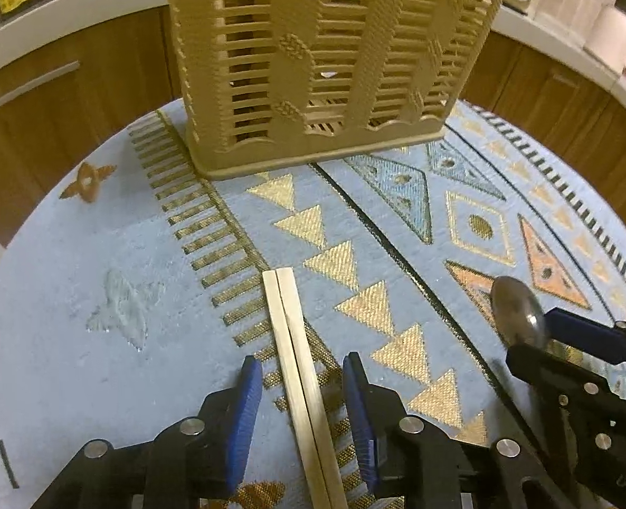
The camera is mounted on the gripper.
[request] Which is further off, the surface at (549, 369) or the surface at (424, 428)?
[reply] The surface at (549, 369).
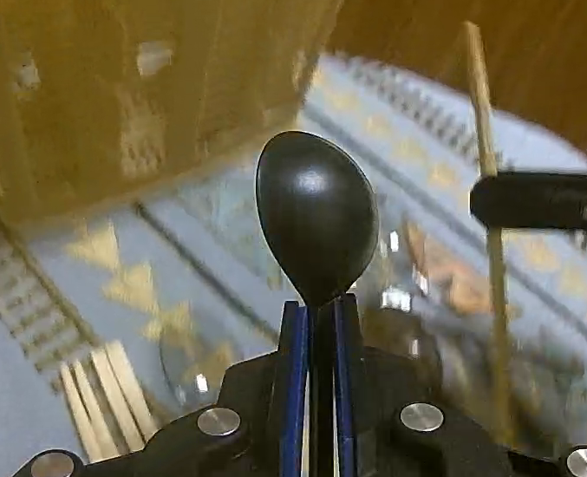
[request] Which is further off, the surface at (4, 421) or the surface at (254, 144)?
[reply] The surface at (254, 144).
